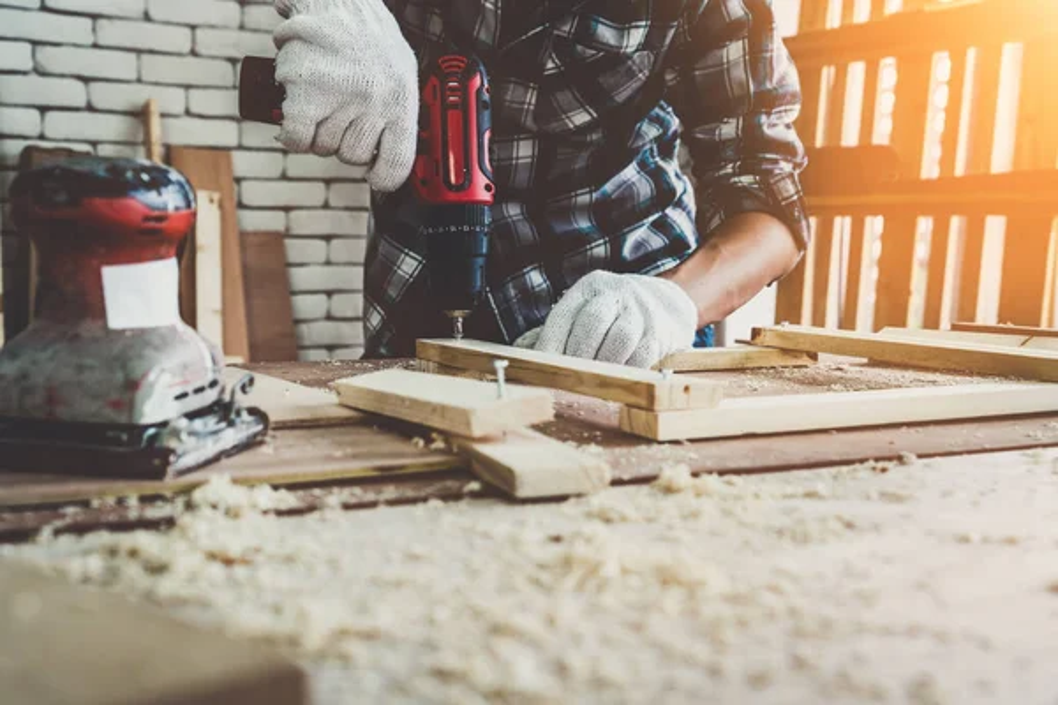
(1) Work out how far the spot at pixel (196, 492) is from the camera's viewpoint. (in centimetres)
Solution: Estimated at 70.6 centimetres.
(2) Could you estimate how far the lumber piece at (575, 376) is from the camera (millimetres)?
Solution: Around 906 millimetres.
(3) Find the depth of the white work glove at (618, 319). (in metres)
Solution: Roughly 1.039 metres from the viewpoint.
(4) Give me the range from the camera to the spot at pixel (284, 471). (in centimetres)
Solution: Roughly 73.6 centimetres from the viewpoint.
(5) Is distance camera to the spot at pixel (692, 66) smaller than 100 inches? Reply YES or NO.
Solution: YES
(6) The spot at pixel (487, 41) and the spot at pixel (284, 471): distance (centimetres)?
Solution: I get 62.1 centimetres.
